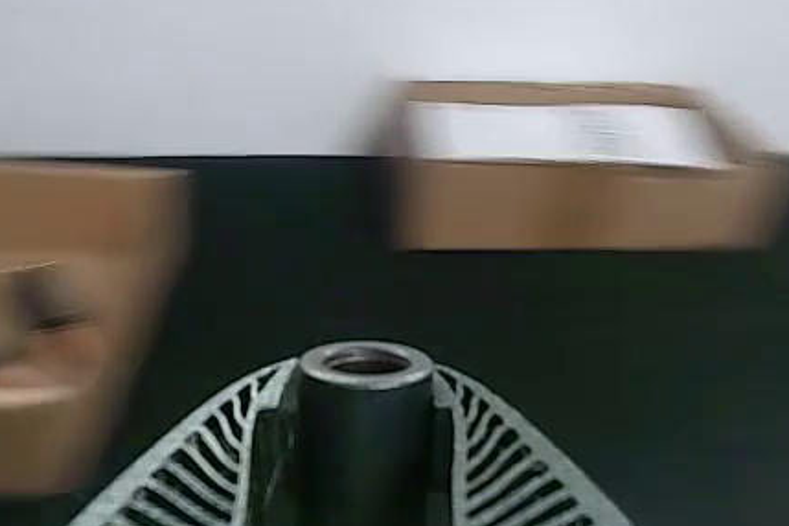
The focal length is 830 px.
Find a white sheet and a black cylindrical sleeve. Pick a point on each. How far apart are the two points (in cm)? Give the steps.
White sheet: pixel (569, 131), depth: about 46.2 cm
Black cylindrical sleeve: pixel (365, 495), depth: about 12.0 cm
Difference across the image: about 14.4 cm
Depth difference = 46.2 - 12.0 = 34.2 cm
Straight-line distance = sqrt(difference across the image^2 + depth difference^2) = sqrt(14.4^2 + 34.2^2) = 37.1 cm
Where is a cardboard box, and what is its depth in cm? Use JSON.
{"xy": [578, 205], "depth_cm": 41.6}
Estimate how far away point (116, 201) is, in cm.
37.8
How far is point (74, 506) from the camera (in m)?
0.281
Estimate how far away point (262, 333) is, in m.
0.361
